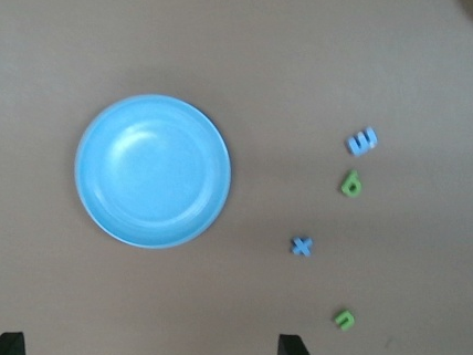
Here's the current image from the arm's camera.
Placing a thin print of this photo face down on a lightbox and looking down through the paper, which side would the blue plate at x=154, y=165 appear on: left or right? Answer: right
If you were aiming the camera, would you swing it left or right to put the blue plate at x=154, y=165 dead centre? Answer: left
